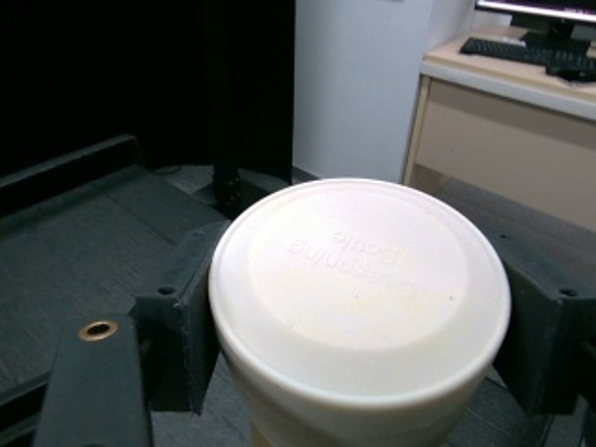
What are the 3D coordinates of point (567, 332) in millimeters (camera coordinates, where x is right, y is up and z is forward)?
(48, -19, 69)

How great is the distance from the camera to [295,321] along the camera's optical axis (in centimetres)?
7.2

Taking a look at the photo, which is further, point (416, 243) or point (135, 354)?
point (416, 243)

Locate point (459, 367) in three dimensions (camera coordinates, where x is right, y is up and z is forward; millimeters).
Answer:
(26, -23, 65)

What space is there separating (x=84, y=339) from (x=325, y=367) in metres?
0.04

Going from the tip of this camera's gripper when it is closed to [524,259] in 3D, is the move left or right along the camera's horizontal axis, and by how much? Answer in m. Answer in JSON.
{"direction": "right", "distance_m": 0.034}

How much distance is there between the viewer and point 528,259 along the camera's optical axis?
3.20 inches

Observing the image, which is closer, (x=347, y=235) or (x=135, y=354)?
(x=135, y=354)

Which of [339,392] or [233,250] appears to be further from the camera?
[233,250]

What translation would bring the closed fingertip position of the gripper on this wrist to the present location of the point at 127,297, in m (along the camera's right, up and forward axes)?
(-0.228, -0.087, 0.406)

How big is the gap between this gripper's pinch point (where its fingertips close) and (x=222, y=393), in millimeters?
373

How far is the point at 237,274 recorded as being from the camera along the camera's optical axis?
8.1cm

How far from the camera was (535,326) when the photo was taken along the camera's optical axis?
7.4cm

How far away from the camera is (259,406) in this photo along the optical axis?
7.4 cm

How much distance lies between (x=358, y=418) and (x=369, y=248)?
3.4 centimetres

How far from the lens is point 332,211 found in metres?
0.09

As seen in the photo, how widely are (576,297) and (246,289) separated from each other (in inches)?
2.31

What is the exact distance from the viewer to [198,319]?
77 mm

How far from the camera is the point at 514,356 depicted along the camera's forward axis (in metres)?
0.08

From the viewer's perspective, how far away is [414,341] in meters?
0.07

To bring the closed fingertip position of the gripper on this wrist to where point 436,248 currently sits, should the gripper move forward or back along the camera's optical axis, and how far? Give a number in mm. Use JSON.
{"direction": "back", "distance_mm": 28}

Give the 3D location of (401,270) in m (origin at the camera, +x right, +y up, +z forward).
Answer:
(0.021, -0.009, 0.080)

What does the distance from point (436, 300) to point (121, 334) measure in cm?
5.5

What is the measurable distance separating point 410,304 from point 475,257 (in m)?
0.02

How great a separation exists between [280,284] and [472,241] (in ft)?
0.14
